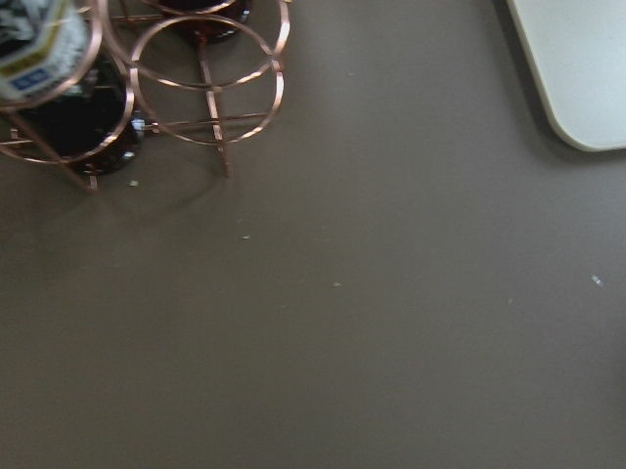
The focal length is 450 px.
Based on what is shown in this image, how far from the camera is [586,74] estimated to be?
39.7 centimetres

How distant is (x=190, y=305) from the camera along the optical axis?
29.7 cm

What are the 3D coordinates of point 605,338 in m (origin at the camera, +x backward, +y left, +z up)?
(-0.342, -0.221, -0.077)

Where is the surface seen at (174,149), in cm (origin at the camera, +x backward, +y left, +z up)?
(-32.0, 9.8, 6.1)

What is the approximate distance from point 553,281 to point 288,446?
0.229 m

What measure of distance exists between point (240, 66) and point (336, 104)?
7.8 cm

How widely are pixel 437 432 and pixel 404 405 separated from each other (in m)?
0.029

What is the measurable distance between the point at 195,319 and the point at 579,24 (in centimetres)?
41.8

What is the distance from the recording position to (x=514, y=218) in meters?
0.353

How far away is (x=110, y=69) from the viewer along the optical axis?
234 millimetres

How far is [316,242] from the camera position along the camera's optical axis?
0.322 metres

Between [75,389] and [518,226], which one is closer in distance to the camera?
[75,389]

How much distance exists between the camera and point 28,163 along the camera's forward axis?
0.301 m

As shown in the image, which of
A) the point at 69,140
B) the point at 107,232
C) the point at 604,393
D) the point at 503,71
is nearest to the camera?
the point at 69,140

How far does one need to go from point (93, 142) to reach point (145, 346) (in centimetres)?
12.7

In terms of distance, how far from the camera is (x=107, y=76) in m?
0.230

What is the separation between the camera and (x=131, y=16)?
334 millimetres

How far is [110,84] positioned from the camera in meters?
0.236

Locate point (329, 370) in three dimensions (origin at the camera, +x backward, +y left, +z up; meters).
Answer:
(-0.302, -0.010, -0.089)

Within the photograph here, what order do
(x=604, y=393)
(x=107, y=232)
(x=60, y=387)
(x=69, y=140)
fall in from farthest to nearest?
(x=604, y=393), (x=107, y=232), (x=60, y=387), (x=69, y=140)

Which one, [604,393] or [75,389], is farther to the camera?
[604,393]

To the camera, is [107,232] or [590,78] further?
[590,78]
